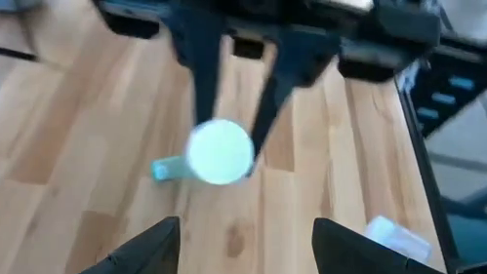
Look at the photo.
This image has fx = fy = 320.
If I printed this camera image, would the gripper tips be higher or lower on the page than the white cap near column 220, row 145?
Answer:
Lower
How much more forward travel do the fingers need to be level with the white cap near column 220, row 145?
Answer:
33 mm
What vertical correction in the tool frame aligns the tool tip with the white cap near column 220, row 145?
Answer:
Up 23 mm
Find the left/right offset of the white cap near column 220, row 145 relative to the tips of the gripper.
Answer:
Left 12 mm
